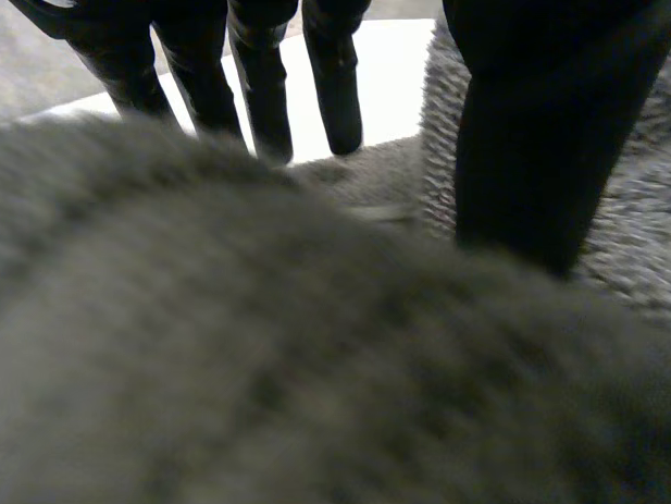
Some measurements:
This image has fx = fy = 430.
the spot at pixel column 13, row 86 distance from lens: 20 in.
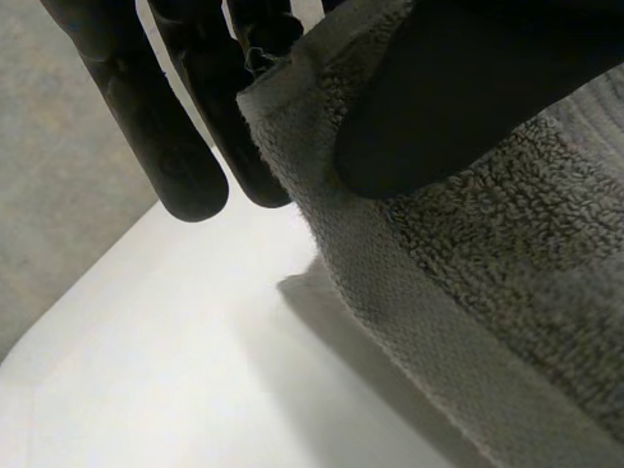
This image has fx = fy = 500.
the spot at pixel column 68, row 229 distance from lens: 23 in.
